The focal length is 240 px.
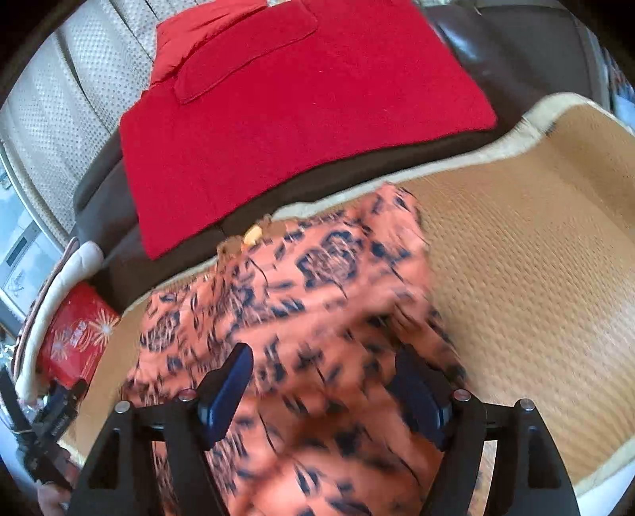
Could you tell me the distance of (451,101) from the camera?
1.094ft

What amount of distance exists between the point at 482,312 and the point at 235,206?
1.548 feet

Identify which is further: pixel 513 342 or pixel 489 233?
pixel 489 233

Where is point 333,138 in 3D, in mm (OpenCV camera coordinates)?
(25, -261, 408)

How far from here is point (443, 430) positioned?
0.063 meters

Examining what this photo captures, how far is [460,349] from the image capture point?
15.1 centimetres

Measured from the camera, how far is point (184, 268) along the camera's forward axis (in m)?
0.542

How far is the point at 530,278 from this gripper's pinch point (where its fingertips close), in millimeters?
176

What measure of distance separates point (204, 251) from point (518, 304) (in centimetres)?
57.0

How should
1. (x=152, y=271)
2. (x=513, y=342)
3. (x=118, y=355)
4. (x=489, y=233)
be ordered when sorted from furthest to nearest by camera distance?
1. (x=152, y=271)
2. (x=118, y=355)
3. (x=489, y=233)
4. (x=513, y=342)

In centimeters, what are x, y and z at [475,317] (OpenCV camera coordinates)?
(11.8, 3.0, 15.8)

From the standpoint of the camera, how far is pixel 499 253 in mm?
176

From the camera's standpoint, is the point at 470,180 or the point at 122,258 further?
the point at 122,258

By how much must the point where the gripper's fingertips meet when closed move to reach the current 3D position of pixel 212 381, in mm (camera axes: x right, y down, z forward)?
(-43, 4, -45)

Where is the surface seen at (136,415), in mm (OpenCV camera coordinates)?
(-68, 51, 62)

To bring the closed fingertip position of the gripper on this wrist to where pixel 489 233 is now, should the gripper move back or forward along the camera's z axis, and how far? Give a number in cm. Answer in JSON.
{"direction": "forward", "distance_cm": 6.2}

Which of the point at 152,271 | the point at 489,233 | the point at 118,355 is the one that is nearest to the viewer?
the point at 489,233

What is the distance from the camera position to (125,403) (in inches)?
2.48

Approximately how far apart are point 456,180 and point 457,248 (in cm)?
12.0

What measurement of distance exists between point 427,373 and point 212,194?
520 millimetres

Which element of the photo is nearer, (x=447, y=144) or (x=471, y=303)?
(x=471, y=303)

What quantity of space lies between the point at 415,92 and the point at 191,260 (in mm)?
610

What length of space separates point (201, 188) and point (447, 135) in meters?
0.519

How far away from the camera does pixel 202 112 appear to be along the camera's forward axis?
0.420m

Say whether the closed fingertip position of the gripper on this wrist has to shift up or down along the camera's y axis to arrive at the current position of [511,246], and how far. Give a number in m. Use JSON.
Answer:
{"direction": "up", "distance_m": 0.065}

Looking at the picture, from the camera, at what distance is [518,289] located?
0.148 meters

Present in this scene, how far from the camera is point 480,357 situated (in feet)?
0.457
